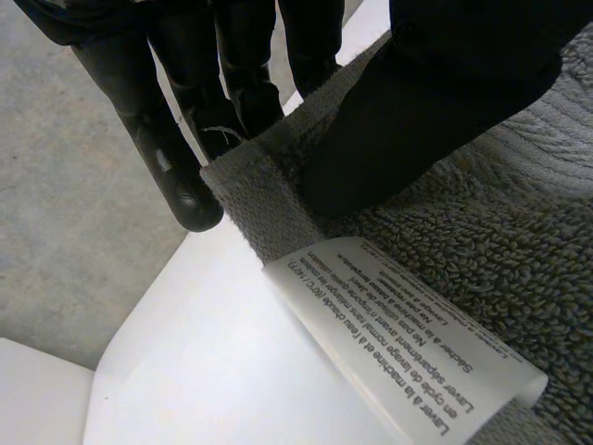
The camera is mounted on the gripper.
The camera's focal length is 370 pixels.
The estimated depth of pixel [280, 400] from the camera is 7.5 inches.
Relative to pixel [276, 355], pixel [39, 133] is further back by 8.3 inches.
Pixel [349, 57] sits 17.7 inches from the camera.
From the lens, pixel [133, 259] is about 19.7 inches away.
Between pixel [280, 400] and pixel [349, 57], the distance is 15.9 inches.
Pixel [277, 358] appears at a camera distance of 8.3 inches.
